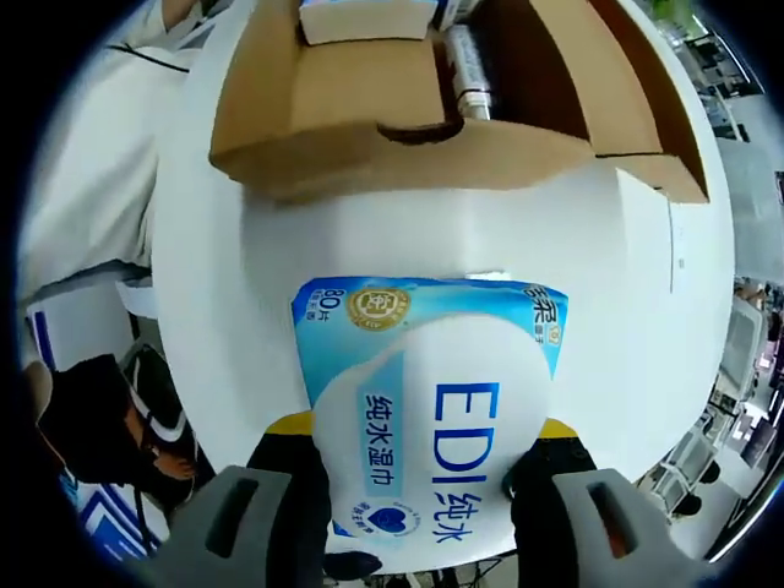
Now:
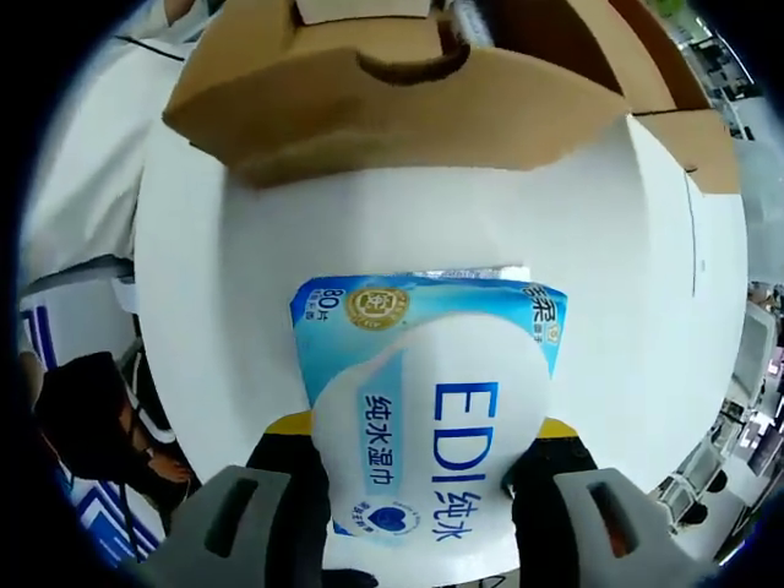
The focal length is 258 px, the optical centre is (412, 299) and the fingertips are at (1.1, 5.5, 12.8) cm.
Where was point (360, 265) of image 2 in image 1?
[360, 267]
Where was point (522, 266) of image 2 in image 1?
[503, 272]
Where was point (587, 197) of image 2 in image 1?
[567, 212]
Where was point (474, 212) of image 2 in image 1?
[467, 223]
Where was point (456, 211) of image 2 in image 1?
[449, 224]
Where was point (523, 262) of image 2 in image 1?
[504, 268]
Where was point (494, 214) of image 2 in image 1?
[482, 227]
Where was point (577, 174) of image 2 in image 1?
[560, 192]
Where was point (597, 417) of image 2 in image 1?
[592, 412]
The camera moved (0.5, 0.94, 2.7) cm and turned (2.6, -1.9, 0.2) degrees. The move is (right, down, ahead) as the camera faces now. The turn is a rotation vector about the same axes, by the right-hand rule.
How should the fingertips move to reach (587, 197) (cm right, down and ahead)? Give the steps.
In image 1: (567, 212)
Lens distortion: too large to triangulate
Depth by eye ≈ 14.1 cm
Right of the camera ≈ 12.3 cm
Down from the camera ≈ -7.2 cm
Offset = (right, down, depth) − fingertips = (12.3, -7.2, 14.1) − (1.1, 5.5, 12.8) = (11.2, -12.7, 1.3) cm
If I closed now, would that point be between the fingertips? no
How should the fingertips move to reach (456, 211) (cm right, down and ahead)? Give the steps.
In image 1: (449, 224)
Lens distortion: too large to triangulate
Depth by eye ≈ 13.4 cm
Right of the camera ≈ 2.4 cm
Down from the camera ≈ -4.9 cm
Offset = (right, down, depth) − fingertips = (2.4, -4.9, 13.4) − (1.1, 5.5, 12.8) = (1.3, -10.4, 0.6) cm
If I closed now, would that point be between the fingertips? no
